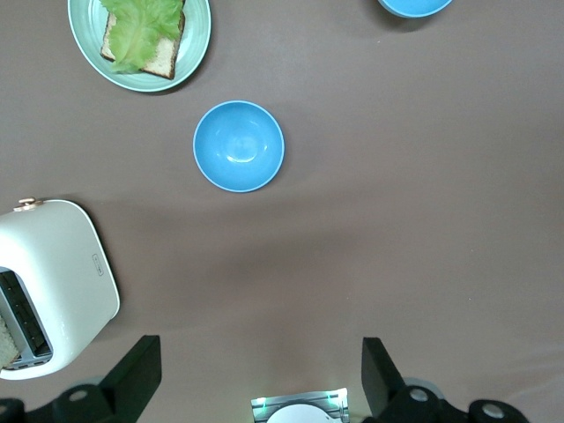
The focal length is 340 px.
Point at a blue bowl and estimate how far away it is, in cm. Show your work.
Location: (238, 137)
Opposite edges: (193, 146), (284, 146)
Size in pixels = 284 − 193 = 91 px
True size ≈ 13.7 cm
Distance from the camera = focal length × true size ÷ size in pixels = 340 × 13.7 ÷ 91 = 51.2 cm
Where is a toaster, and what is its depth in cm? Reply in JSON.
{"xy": [59, 297], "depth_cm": 46.5}
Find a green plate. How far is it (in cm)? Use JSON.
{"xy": [86, 13], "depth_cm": 49.1}
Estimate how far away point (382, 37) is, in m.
0.518
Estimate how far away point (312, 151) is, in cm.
56.2
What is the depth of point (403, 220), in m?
0.598
